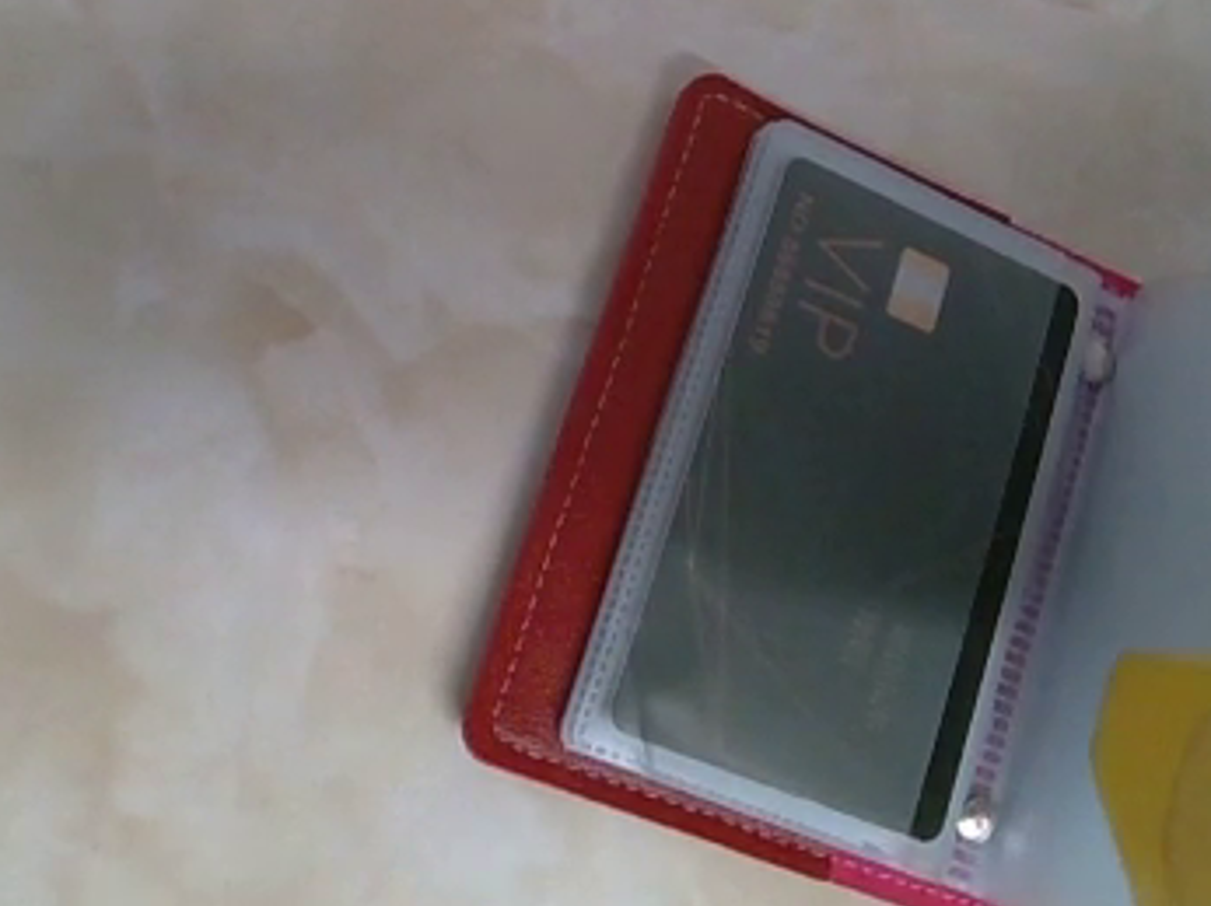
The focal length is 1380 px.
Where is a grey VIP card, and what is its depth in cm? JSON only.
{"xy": [806, 655], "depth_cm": 19.2}
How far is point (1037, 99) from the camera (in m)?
0.228
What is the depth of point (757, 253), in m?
0.200
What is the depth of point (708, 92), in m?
0.209
